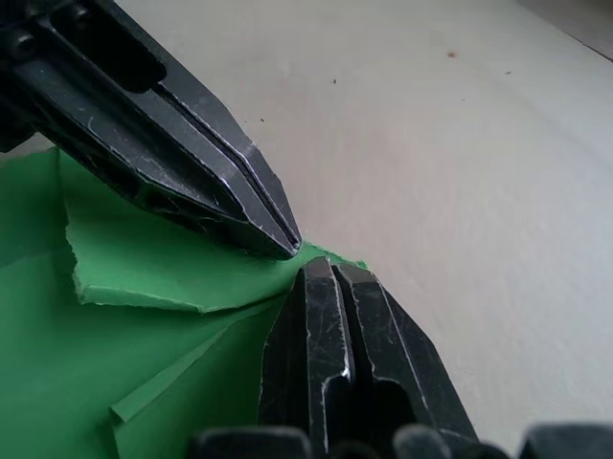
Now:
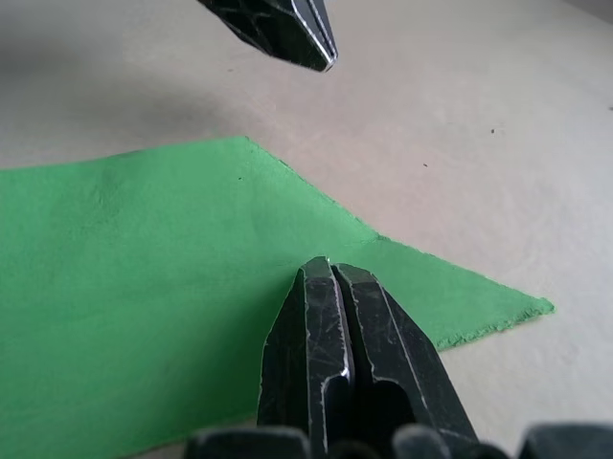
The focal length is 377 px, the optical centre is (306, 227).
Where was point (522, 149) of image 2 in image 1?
[364, 96]
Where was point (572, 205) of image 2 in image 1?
[402, 150]
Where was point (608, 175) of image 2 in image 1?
[440, 119]
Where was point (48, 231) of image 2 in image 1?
out of view
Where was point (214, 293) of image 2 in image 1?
[20, 267]
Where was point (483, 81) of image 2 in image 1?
[336, 25]
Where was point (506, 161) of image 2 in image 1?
[347, 108]
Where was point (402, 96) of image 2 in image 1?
[252, 42]
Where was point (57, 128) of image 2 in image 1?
out of view
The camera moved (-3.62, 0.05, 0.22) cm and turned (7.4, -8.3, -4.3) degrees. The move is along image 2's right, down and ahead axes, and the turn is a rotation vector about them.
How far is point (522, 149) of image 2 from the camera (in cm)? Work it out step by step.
In image 1: (364, 96)
Lens distortion: small
Corrected for the turn = (364, 96) rotated by (-7.4, 8.3, 4.3) degrees = (426, 152)
Disparity in x = 426 - 522 = -96 px
Pixels from centre = 426 - 306 = 120 px
Depth = (focal length × move right - pixels from centre × move ahead) / disparity = (377 × (-3.62) - 120 × 0.22) / (-96) = (-1364.74 - 26.4) / (-96) = -1391.14 / (-96) = 14.5 cm
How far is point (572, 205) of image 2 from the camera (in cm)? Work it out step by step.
In image 1: (402, 150)
Lens distortion: small
Corrected for the turn = (402, 150) rotated by (-7.4, 8.3, 4.3) degrees = (465, 207)
Disparity in x = 465 - 572 = -107 px
Pixels from centre = 465 - 306 = 159 px
Depth = (focal length × move right - pixels from centre × move ahead) / disparity = (377 × (-3.62) - 159 × 0.22) / (-107) = (-1364.74 - 34.98) / (-107) = -1399.72 / (-107) = 13.1 cm
